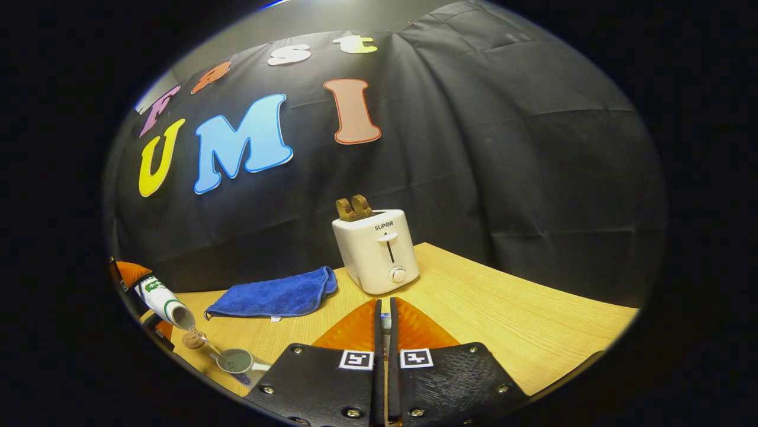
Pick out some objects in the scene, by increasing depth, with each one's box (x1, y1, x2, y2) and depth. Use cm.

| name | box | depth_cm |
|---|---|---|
| white toaster | [332, 209, 419, 295] | 31.5 |
| blue towel | [204, 266, 337, 320] | 33.0 |
| colorful letter cutout | [194, 94, 293, 195] | 44.3 |
| colorful letter cutout | [323, 79, 381, 144] | 56.8 |

